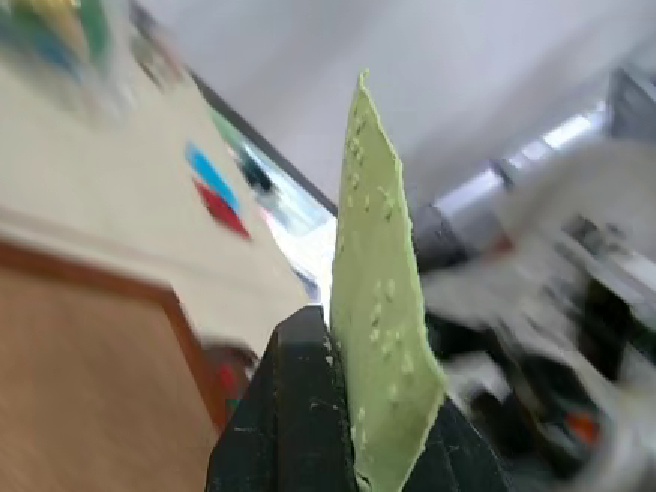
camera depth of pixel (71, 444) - 22.2 centimeters
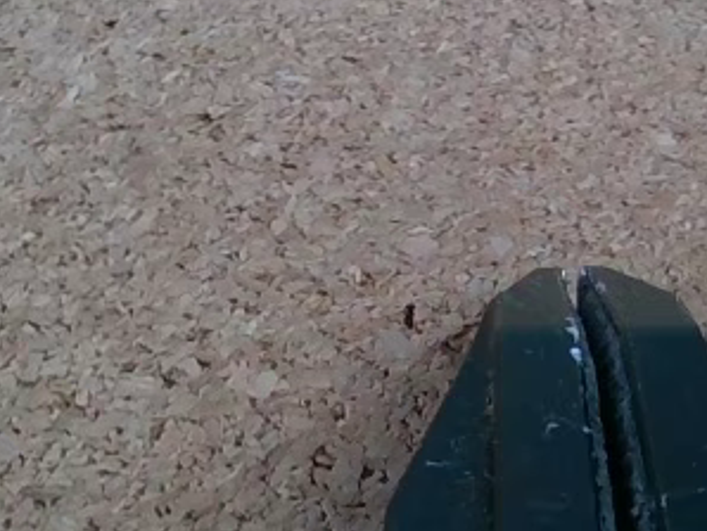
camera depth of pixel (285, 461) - 9.7 centimeters
